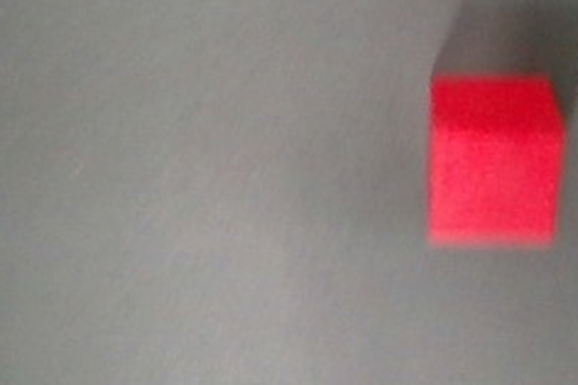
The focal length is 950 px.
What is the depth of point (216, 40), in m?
0.27
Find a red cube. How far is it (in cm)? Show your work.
Pixel: (498, 131)
Edge pixels: (429, 160), (562, 160)
Apparent size = 562 − 429 = 133 px
True size ≈ 3.5 cm
Depth = focal length × true size ÷ apparent size = 950 × 3.5 ÷ 133 = 25.0 cm
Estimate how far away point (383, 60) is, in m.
0.28
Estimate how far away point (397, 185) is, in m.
0.30
